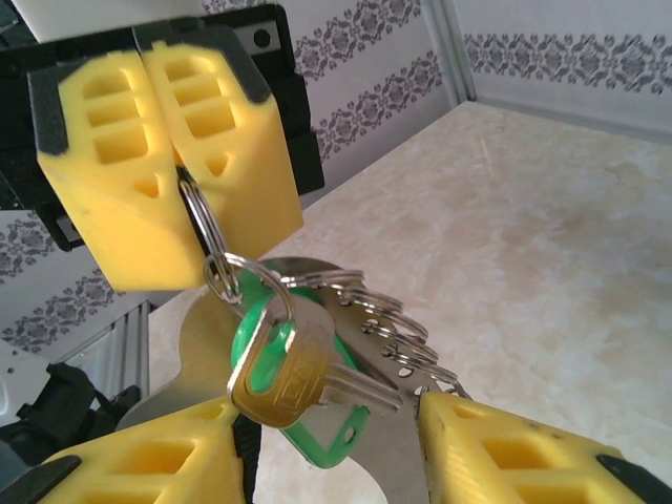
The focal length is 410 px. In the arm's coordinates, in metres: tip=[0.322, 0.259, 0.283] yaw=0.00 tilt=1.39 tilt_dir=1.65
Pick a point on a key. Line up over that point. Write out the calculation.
Key: pixel (281, 370)
Where the gripper would land: (339, 412)
Error right in the picture ≈ -0.002 m
Error up in the picture ≈ -0.003 m
Picture right, in the arm's axes = (cos(yaw), sin(yaw)) = (cos(0.00), sin(0.00)) = (1.000, 0.000)
Picture up, in the arm's axes = (-sin(yaw), cos(yaw)) = (0.000, 1.000)
Move = error right × picture right + error up × picture up = -0.002 × (1.000, 0.000) + (-0.003) × (0.000, 1.000) = (-0.002, -0.003) m
New position = tip + move = (0.322, 0.259) + (-0.002, -0.003) = (0.320, 0.256) m
Length of the move = √((-0.002)² + (-0.003)²) = 0.004 m
Lined up before moving (within 0.02 m)? 0.004 < 0.02, so yes
